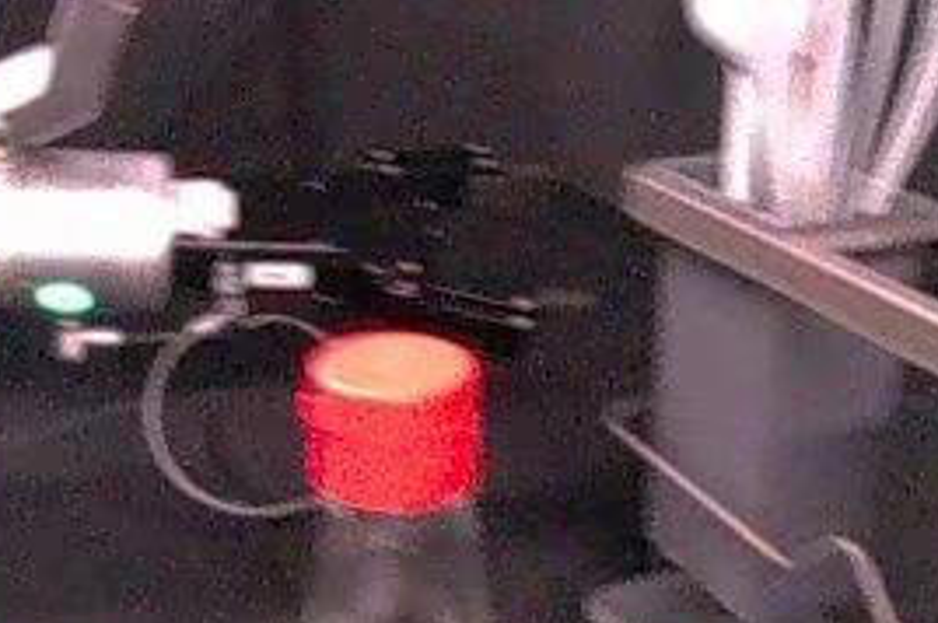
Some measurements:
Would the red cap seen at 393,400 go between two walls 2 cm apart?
Nope.
